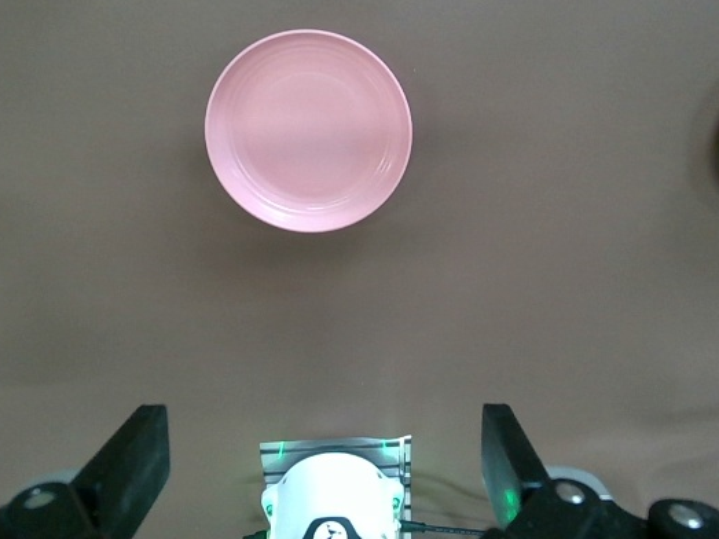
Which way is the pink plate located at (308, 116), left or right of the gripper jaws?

Left.

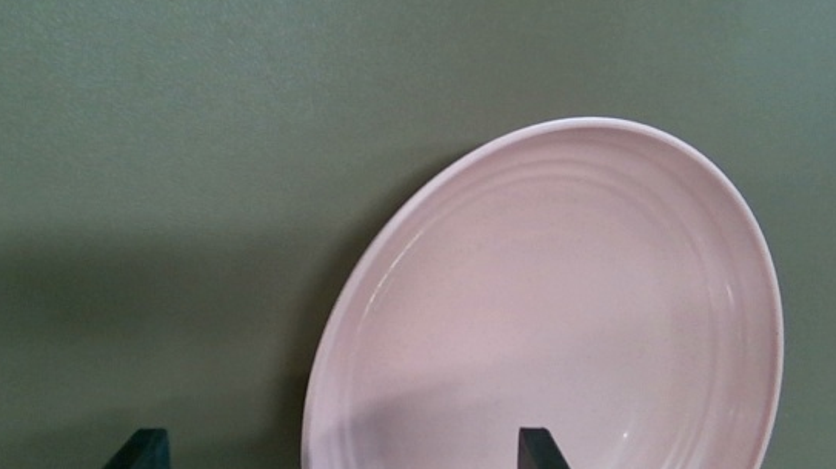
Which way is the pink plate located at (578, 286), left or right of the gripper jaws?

Right.

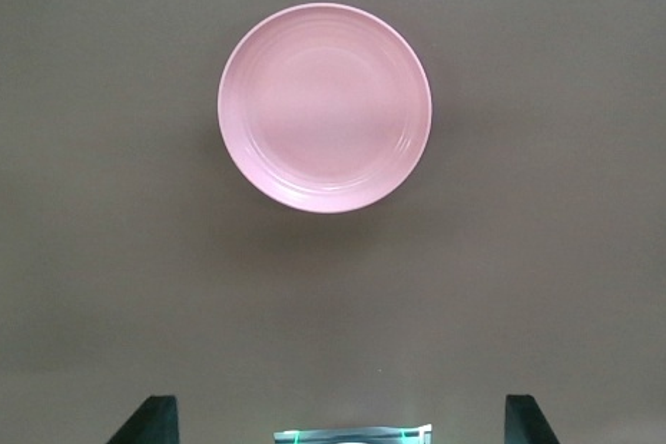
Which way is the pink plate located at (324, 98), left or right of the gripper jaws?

Left.

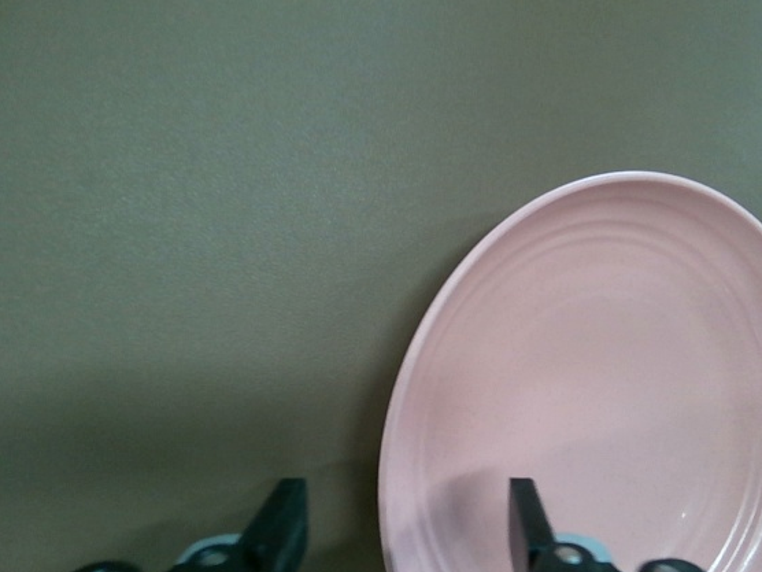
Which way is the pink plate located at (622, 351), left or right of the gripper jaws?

Right.

